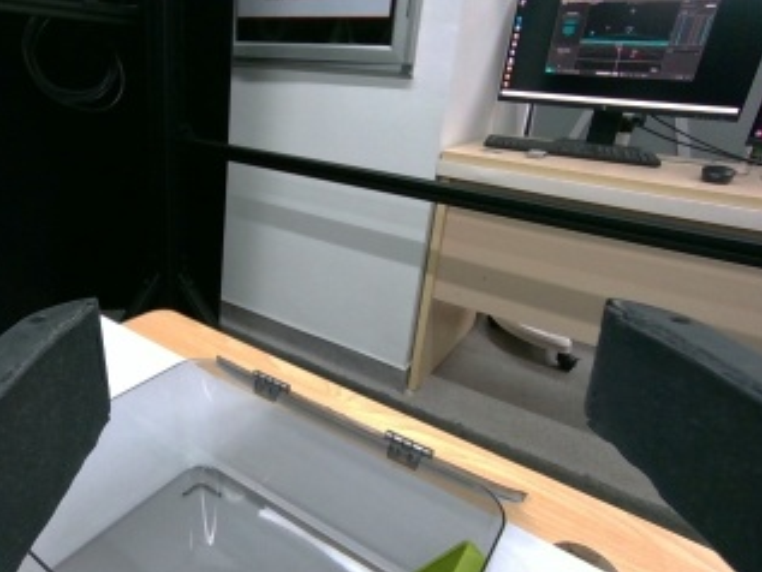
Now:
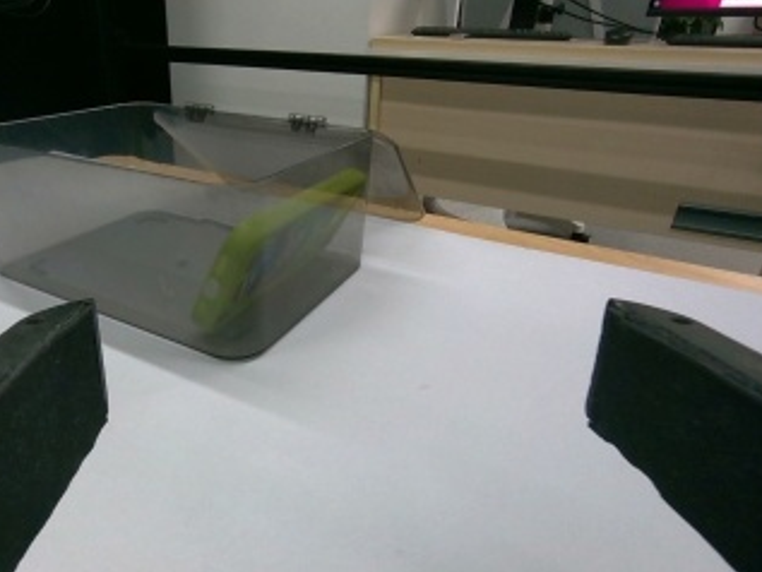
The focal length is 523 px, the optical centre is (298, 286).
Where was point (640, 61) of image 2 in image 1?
[750, 210]
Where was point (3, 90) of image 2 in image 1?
[65, 178]
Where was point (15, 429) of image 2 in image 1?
on the gripper
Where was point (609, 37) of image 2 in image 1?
[707, 173]
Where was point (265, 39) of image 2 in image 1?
[330, 140]
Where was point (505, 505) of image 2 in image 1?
out of view
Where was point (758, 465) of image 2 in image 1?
on the gripper
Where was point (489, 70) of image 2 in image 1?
[577, 217]
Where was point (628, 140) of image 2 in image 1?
[729, 289]
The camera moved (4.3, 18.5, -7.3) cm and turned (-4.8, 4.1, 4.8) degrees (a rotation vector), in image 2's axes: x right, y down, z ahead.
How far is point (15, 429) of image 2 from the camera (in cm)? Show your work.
Same point in image 1: it moves with the camera, so can't triangulate
Estimated depth ≈ 6.7 cm
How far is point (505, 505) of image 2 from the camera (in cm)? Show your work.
Same point in image 1: out of view, so can't triangulate
Estimated depth ≈ 20.0 cm
